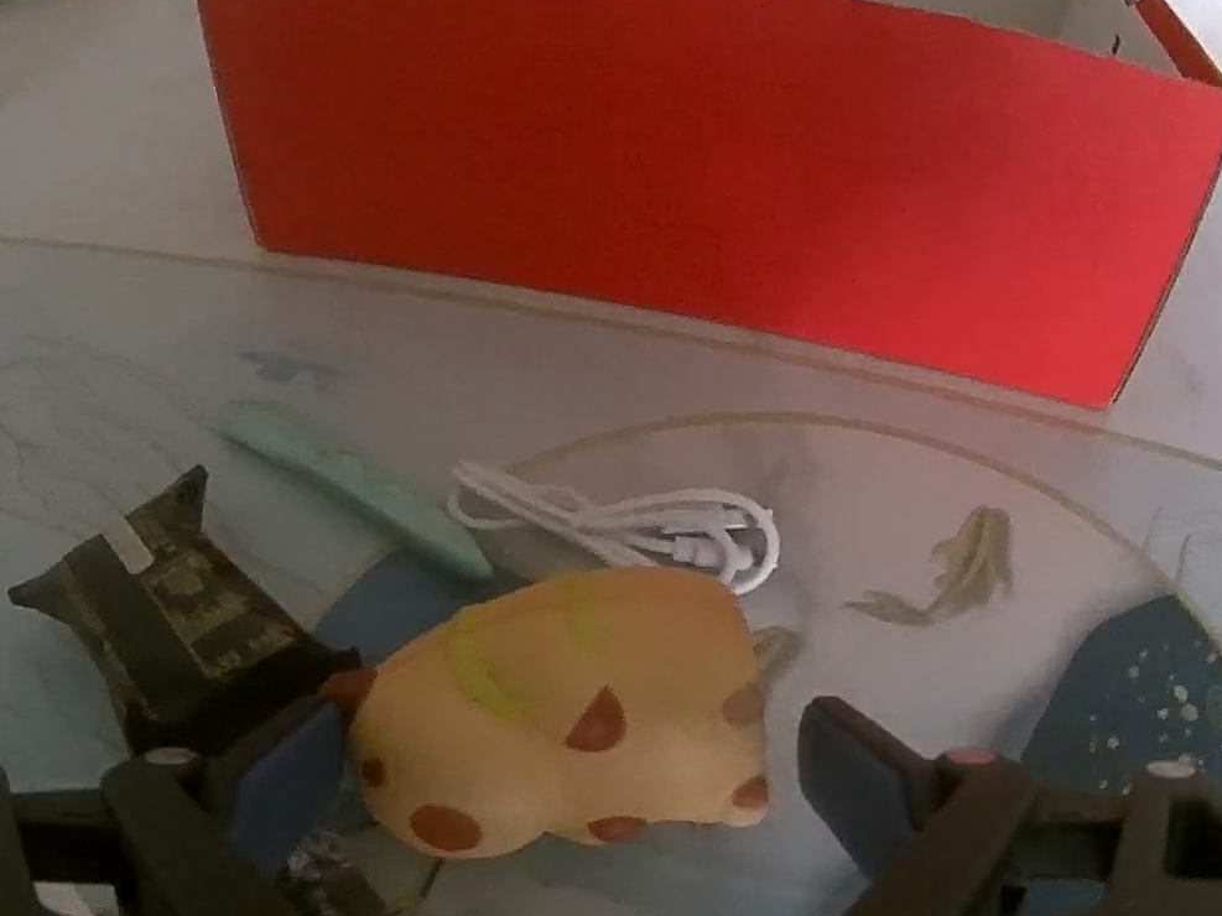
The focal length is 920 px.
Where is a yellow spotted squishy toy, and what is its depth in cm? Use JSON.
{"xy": [571, 714], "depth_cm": 13.9}
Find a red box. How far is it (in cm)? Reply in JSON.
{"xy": [705, 172], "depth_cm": 21.9}
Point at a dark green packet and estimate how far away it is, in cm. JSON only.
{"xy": [161, 604], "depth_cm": 16.7}
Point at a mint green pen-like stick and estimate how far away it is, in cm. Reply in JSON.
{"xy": [359, 494], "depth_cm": 21.2}
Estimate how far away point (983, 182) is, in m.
0.195
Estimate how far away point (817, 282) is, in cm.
23.6
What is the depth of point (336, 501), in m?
0.220
